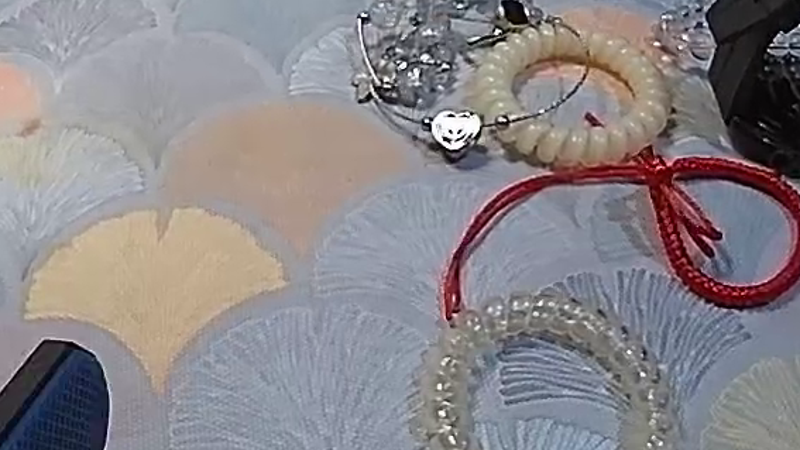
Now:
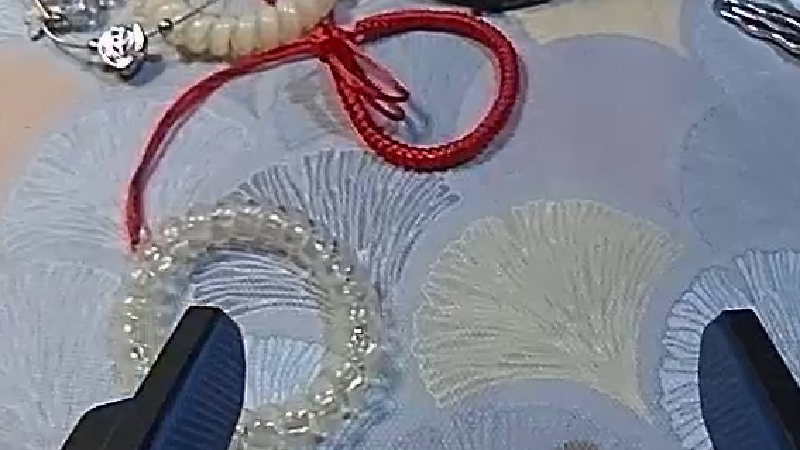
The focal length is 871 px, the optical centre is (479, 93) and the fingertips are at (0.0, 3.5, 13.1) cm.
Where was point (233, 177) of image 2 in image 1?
[550, 274]
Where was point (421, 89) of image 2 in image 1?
[729, 233]
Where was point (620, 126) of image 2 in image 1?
out of view
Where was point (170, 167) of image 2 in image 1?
[490, 251]
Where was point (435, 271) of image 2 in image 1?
[724, 397]
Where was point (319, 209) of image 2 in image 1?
[629, 320]
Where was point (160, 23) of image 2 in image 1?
[496, 118]
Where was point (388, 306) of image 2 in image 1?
[680, 420]
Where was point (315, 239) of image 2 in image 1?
[627, 346]
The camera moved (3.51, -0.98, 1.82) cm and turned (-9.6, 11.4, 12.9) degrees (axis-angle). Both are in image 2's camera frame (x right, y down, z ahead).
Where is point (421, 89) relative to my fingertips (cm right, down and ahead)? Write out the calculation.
Same point in image 1: (729, 233)
Lens distortion: too large to triangulate
Depth by eye ≈ 20.3 cm
Right of the camera = (x − centre x) × depth / focal length = (421 − 479) × 20.3 / 871 = -1.4 cm
Down from the camera = (y − centre y) × depth / focal length = (89 − 93) × 20.3 / 871 = -0.1 cm
From the fingertips = (right, down, depth) − fingertips = (-1.4, -0.1, 20.3) − (0.0, 3.5, 13.1) = (-1.4, -3.6, 7.2) cm
Would the fingertips close on that exact spot? no
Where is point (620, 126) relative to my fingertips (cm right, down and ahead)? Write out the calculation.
Same point in image 1: out of view, so can't triangulate
Depth by eye ≈ 19.9 cm
Right of the camera = (x − centre x) × depth / focal length = (620 − 479) × 19.9 / 871 = 3.2 cm
Down from the camera = (y − centre y) × depth / focal length = (126 − 93) × 19.9 / 871 = 0.8 cm
From the fingertips = (right, down, depth) − fingertips = (3.2, 0.8, 19.9) − (0.0, 3.5, 13.1) = (3.2, -2.7, 6.8) cm
Would the fingertips close on that exact spot? no
